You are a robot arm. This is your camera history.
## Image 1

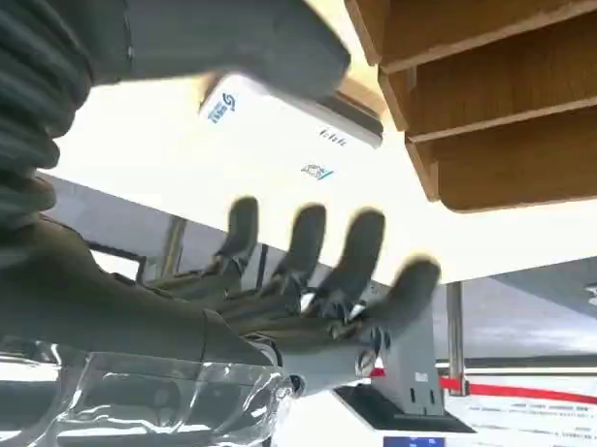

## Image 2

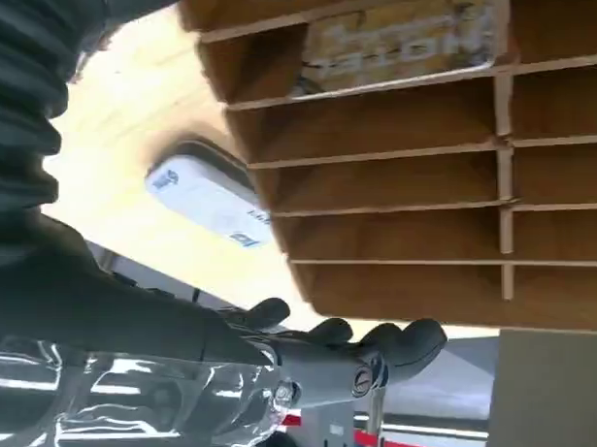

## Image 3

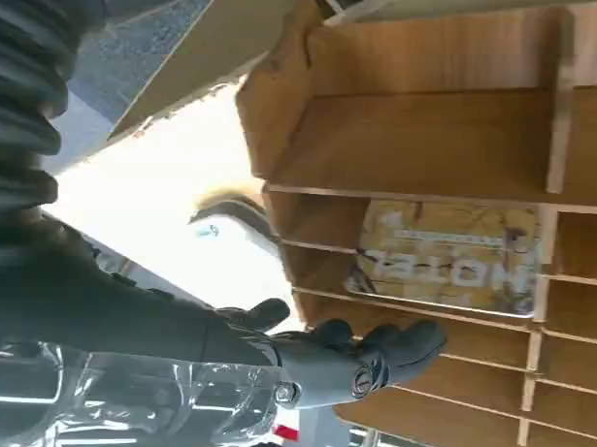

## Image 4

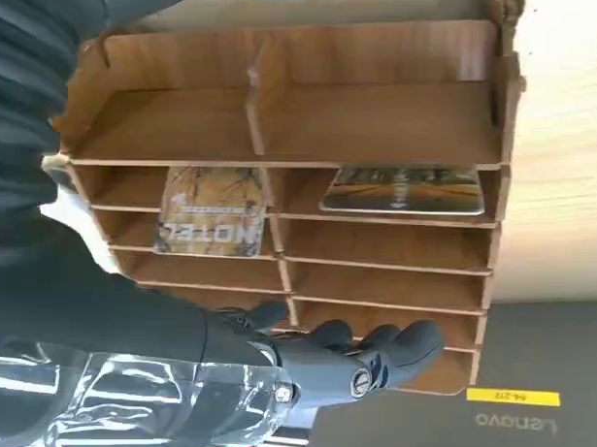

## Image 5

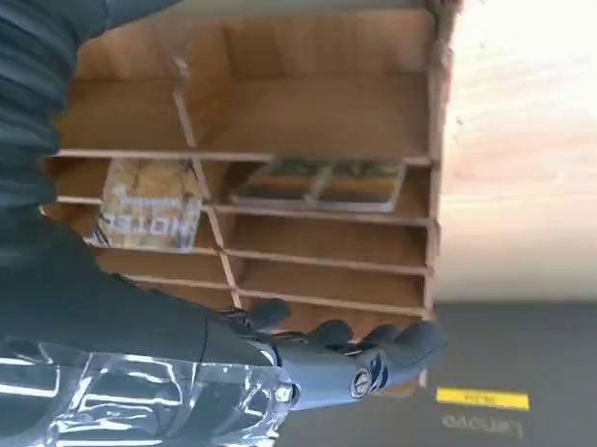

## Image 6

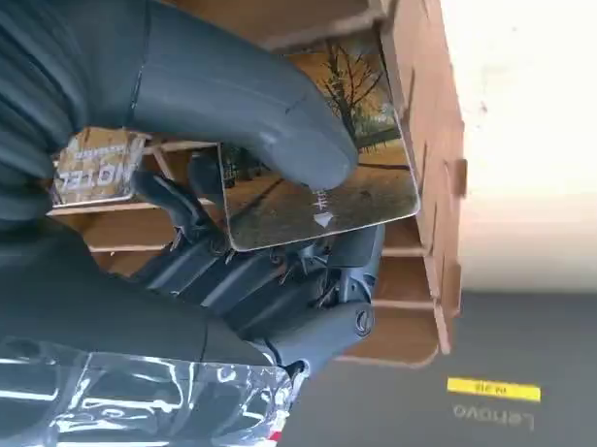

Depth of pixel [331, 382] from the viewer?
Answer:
That's 38.6 centimeters.
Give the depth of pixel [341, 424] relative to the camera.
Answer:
35.1 centimeters.
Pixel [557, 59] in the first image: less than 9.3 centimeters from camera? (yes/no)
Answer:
no
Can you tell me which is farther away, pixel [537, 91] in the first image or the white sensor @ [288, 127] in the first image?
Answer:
It would be the white sensor @ [288, 127] in the first image.
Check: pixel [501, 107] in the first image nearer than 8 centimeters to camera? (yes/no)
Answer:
no
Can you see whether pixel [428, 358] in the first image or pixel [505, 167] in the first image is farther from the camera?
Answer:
Probably pixel [428, 358] in the first image.
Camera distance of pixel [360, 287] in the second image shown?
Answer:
Somewhere near 21.2 centimeters.
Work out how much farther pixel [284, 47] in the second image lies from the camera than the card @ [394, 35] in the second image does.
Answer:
5.3 centimeters more distance.
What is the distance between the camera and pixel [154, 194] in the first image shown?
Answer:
It's roughly 49.3 centimeters from the lens.
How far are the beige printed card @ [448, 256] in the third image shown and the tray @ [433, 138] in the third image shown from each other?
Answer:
I'd say 5.0 centimeters.
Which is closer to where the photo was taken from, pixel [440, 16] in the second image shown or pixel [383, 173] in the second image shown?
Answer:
Pixel [440, 16] in the second image shown is closest.
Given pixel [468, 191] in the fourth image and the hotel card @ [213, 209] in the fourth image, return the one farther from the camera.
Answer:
I'd go with the hotel card @ [213, 209] in the fourth image.
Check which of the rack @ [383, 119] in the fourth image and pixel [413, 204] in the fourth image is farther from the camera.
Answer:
The farther one is the rack @ [383, 119] in the fourth image.
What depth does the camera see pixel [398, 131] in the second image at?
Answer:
Depth: 15.3 centimeters.
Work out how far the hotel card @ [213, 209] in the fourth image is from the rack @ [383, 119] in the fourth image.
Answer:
Roughly 8.8 centimeters.
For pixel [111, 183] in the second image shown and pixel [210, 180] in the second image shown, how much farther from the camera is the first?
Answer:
Roughly 9.0 centimeters.
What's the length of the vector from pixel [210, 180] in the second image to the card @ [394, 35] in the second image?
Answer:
Estimated: 23.9 centimeters.
